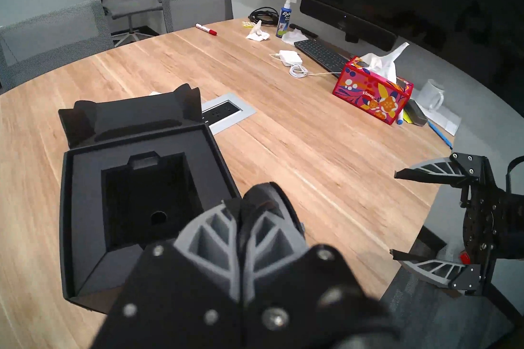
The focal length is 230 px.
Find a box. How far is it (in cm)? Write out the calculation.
Location: (359, 87)
Opposite edges: (341, 72), (404, 106)
Size in the image = sqrt((404 - 341)^2 + (106 - 72)^2) = 72 px
Real size: about 22.6 cm
Depth = focal length * real size / size in the image = 230 * 22.6 / 72 = 72.2 cm
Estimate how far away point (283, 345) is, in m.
0.044
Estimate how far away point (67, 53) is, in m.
0.785
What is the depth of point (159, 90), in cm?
70.1
